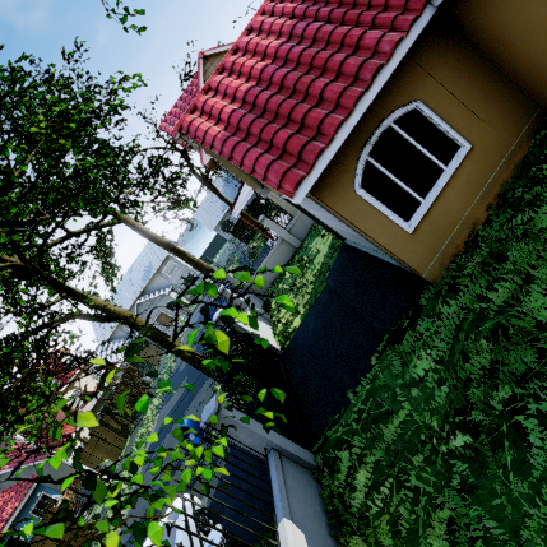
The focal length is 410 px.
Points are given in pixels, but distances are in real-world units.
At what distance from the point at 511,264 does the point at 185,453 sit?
1516 centimetres

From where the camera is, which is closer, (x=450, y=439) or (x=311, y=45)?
(x=450, y=439)

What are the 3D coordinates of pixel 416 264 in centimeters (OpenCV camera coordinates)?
(269, -19, 744)

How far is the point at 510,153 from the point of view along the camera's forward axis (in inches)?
283

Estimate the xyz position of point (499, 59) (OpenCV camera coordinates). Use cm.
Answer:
(401, -381, 658)

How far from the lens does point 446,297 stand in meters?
7.17

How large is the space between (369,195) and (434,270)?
1.94 meters

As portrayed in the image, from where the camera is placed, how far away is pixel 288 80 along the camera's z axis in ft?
24.1

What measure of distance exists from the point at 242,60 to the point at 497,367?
763 centimetres

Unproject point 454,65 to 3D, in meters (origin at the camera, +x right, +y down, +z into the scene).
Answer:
(3.27, -3.76, 6.77)

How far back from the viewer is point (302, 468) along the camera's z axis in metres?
7.71

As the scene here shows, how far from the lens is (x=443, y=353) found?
6.40m

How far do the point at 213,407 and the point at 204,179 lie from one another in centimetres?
3006

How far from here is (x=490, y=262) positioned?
20.8 ft

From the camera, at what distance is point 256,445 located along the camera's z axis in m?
7.59

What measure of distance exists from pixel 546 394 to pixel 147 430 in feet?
90.1

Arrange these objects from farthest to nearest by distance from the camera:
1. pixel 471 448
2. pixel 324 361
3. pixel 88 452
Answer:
pixel 88 452 > pixel 324 361 > pixel 471 448

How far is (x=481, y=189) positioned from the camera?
7277 mm

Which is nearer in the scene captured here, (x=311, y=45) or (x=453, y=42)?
(x=453, y=42)

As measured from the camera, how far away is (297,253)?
1946 cm

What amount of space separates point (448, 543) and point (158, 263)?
54.5m

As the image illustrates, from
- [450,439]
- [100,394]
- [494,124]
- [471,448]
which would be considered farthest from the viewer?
[100,394]

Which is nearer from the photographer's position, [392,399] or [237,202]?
[392,399]
